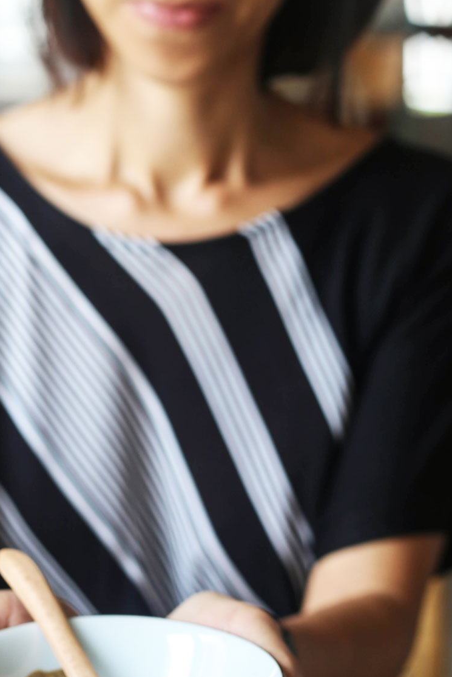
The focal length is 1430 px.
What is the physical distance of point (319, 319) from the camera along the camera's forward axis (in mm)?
1043

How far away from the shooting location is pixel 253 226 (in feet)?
3.45

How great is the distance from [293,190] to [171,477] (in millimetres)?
243

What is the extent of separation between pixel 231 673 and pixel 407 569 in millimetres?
416

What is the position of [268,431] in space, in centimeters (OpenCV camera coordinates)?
(3, 7, 102)

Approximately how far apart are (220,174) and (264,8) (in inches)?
6.0

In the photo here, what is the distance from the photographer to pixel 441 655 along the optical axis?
3.77 feet

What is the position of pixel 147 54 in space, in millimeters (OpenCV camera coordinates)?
(-54, -195, 973)

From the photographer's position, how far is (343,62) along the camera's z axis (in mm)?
1179

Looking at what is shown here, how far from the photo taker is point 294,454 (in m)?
1.02

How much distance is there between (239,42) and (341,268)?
182 mm

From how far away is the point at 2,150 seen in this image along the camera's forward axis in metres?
1.09

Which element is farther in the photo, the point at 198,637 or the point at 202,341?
the point at 202,341

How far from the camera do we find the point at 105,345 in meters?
1.02

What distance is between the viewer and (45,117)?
44.0 inches

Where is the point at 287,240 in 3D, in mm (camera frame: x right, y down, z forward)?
(45, -73, 1054)

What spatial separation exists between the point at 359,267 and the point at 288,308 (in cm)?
6

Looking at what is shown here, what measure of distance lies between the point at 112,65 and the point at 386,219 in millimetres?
245

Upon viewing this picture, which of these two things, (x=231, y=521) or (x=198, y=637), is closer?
(x=198, y=637)

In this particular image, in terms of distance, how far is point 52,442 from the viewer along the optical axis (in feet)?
3.29
